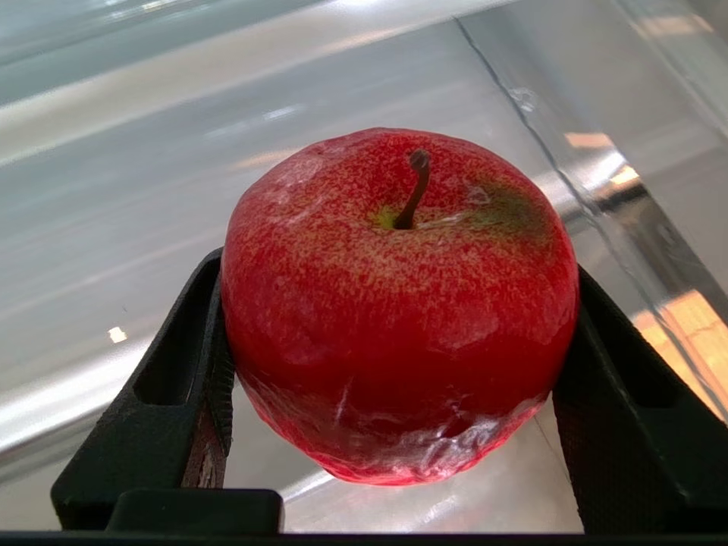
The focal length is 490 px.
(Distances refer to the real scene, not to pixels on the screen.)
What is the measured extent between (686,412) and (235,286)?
0.07 m

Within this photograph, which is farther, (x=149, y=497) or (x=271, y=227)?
(x=271, y=227)

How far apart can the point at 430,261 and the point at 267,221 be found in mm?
30

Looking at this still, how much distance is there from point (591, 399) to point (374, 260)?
4.5 cm

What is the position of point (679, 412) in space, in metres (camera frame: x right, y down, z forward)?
(0.047, 0.021, 0.074)

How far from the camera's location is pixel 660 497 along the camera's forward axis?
67mm

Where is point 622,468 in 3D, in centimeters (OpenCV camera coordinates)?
(4.0, 3.0, 7.5)

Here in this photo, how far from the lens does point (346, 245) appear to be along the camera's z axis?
80mm

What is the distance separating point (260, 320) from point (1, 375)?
15.4 centimetres

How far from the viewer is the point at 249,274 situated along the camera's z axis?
0.08 metres

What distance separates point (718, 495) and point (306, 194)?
0.249 feet

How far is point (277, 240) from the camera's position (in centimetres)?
8.3

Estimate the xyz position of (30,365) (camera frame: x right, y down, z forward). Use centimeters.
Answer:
(-12.5, 3.4, 17.6)

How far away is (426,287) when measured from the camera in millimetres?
75

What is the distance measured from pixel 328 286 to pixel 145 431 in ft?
0.11

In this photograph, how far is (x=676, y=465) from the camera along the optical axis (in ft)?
0.22

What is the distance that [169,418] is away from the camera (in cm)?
7.2

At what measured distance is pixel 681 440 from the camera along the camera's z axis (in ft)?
0.23

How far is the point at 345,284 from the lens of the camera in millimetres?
76
